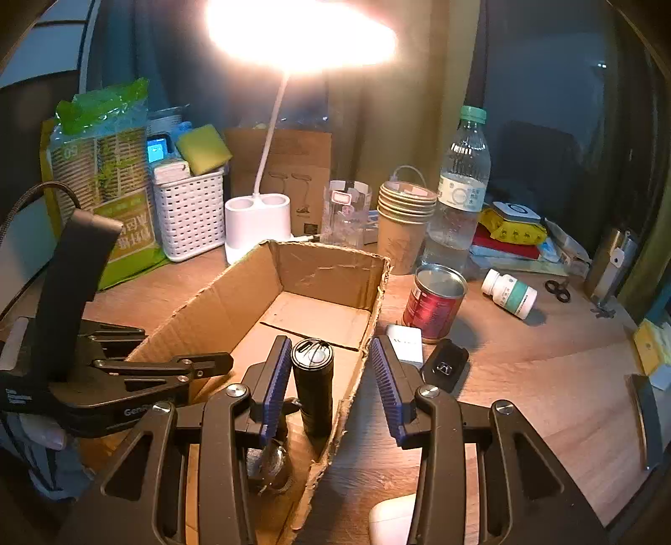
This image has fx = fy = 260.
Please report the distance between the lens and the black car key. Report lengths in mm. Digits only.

201

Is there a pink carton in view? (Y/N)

N.

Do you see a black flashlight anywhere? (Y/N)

Y.

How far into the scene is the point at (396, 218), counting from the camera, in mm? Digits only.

297

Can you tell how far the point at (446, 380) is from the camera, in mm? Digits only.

190

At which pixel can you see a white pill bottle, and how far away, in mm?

(509, 294), 272 mm

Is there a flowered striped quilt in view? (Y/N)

N.

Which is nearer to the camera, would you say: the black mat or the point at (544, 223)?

Not in this picture.

